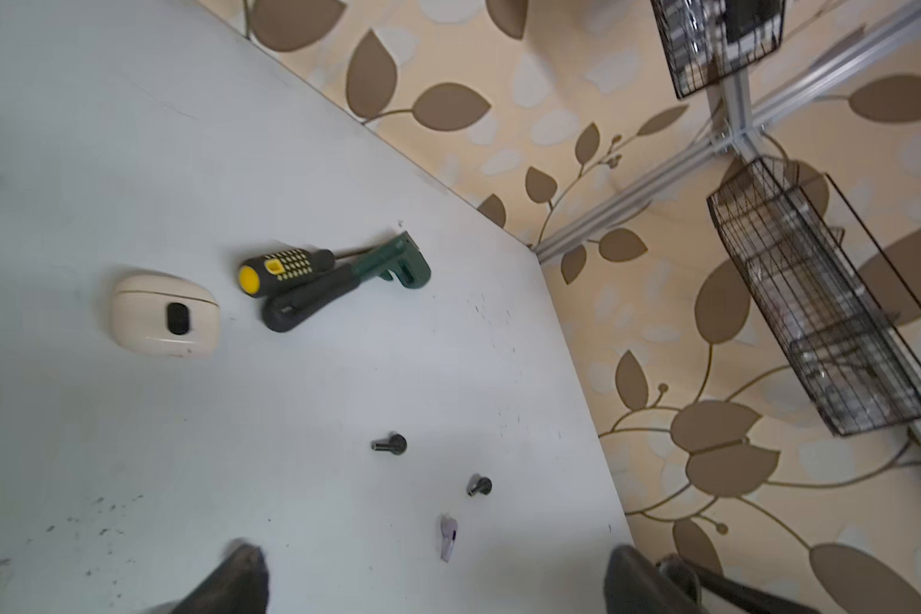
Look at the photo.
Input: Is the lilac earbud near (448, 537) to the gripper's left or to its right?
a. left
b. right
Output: b. right
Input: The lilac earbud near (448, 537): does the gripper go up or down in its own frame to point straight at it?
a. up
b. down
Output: b. down
